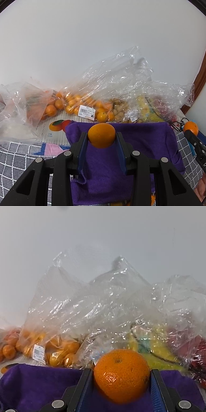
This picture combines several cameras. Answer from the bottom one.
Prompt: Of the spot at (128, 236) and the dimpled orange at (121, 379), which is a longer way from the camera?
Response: spot at (128, 236)

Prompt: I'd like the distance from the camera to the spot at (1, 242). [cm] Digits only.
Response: 36.3

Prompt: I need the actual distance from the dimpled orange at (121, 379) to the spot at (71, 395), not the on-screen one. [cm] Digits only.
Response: 3.5

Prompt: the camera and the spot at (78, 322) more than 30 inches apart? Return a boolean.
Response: false

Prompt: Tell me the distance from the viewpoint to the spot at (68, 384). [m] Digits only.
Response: 0.281

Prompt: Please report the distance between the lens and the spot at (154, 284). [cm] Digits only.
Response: 35.5

